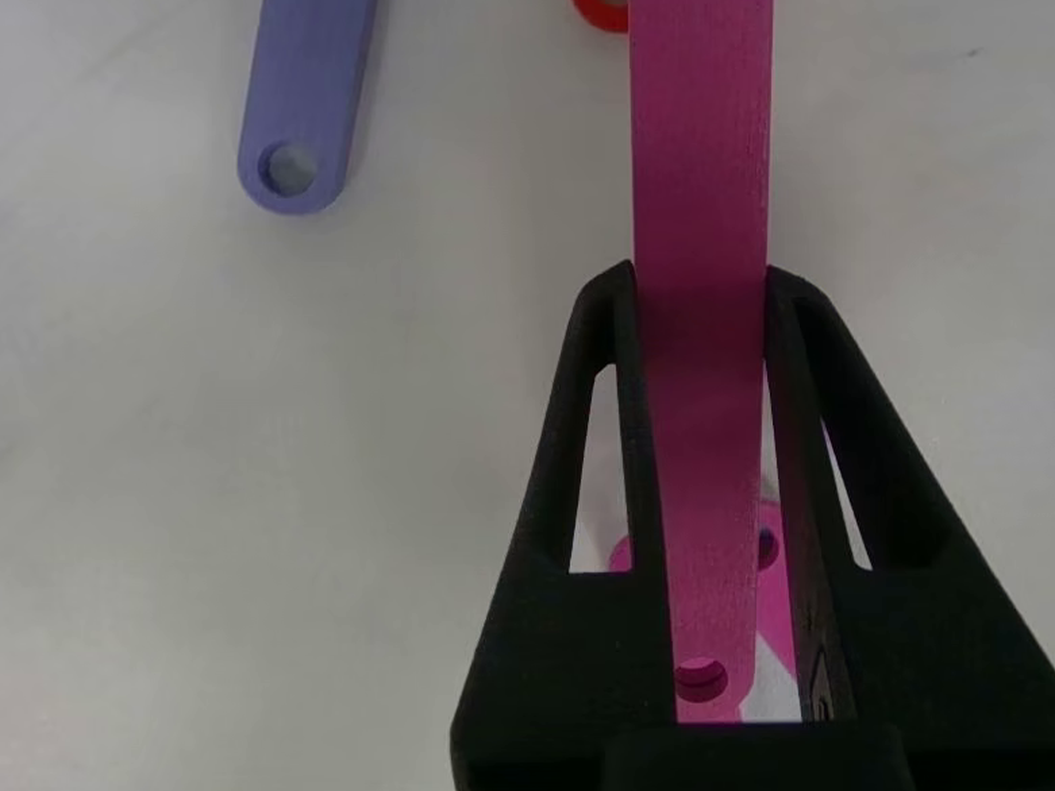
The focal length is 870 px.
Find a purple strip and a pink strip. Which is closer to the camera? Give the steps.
Purple strip: pixel (316, 29), depth ≈ 15.5 cm
Pink strip: pixel (700, 191), depth ≈ 11.5 cm
Comparison: 11.5 < 15.5
Answer: pink strip
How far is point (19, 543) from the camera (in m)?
0.166
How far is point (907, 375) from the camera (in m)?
0.184
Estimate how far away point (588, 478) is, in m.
0.179
